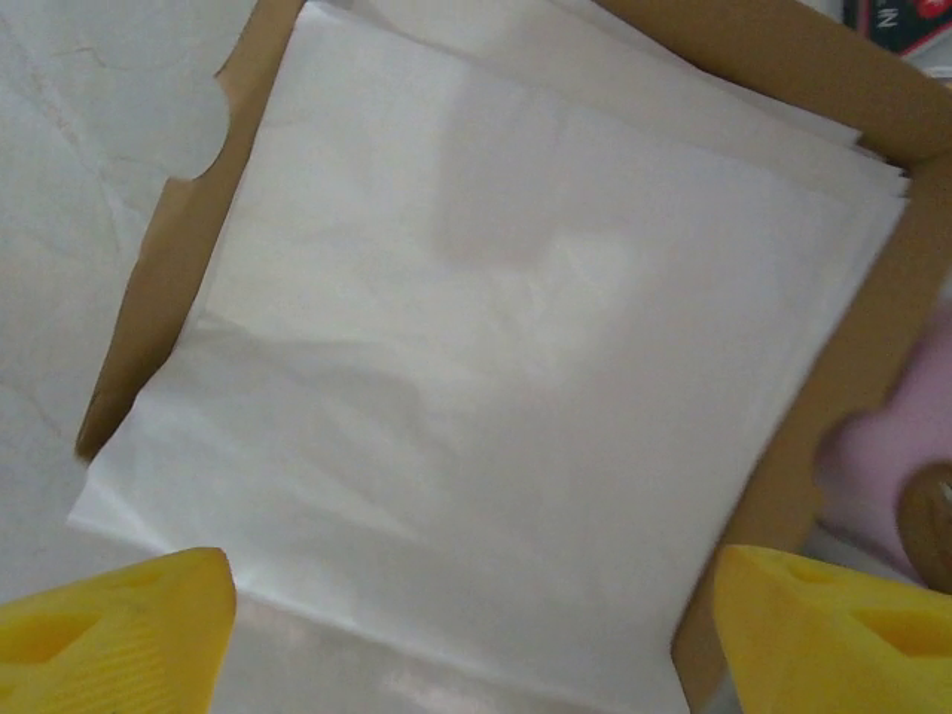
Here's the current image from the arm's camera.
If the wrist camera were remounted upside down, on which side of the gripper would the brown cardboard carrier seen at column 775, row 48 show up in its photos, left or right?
Left
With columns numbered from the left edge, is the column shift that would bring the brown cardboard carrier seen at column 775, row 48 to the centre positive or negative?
Negative
